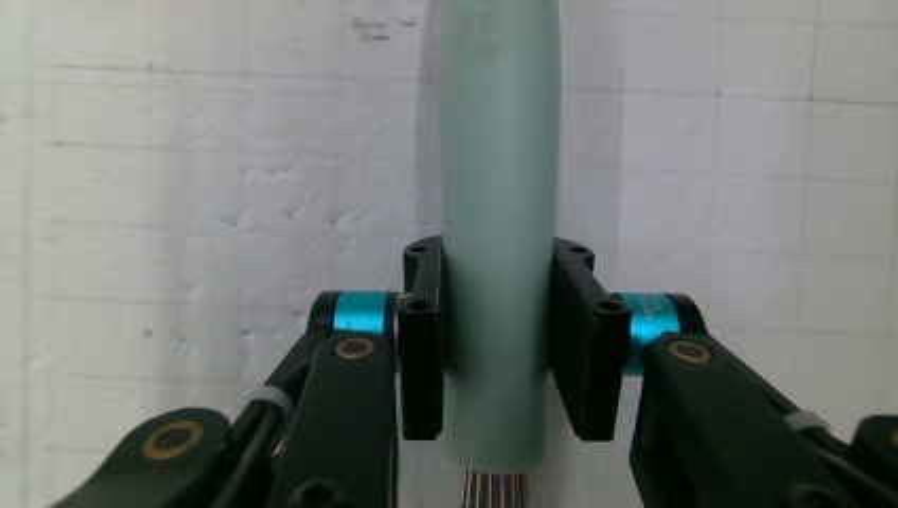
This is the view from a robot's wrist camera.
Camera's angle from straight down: 3°
